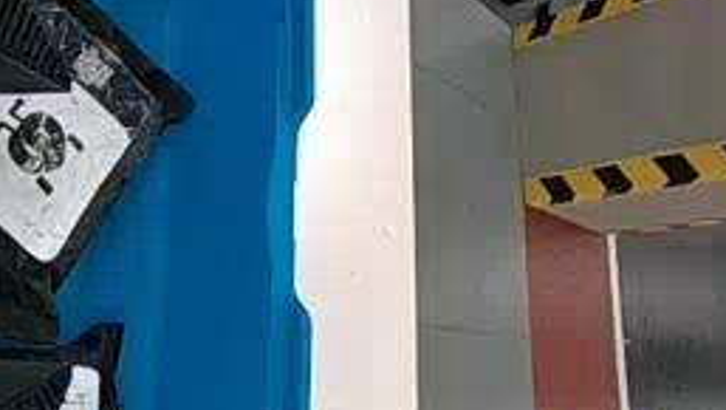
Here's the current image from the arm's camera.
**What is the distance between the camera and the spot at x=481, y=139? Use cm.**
~218.1 cm

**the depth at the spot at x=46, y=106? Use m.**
~0.204 m

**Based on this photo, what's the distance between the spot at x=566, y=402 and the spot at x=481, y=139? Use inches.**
~40.9 in

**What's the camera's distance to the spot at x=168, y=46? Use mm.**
~291 mm

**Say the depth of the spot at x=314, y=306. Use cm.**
~35.3 cm

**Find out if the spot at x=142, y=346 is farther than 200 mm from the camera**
yes

